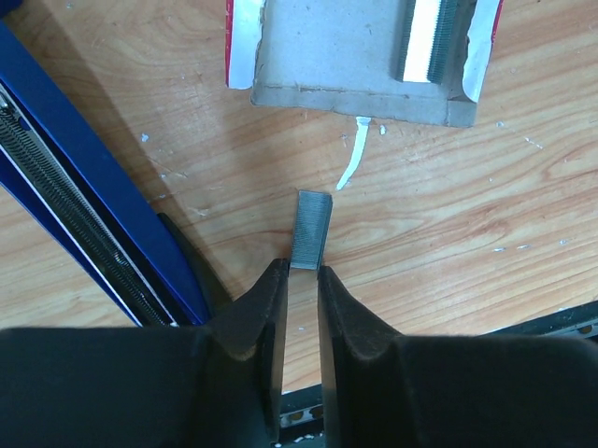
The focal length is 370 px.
- the spot at pixel (34,62) depth from viewpoint: 10.1cm
- Euclidean distance the spot at pixel (110,149) to the spot at pixel (146,236): 3.5cm
- distance camera to the spot at pixel (470,66): 10.9cm
- the spot at pixel (65,89) depth (from camera): 11.6cm
- measured depth of the spot at pixel (146,236): 11.8cm
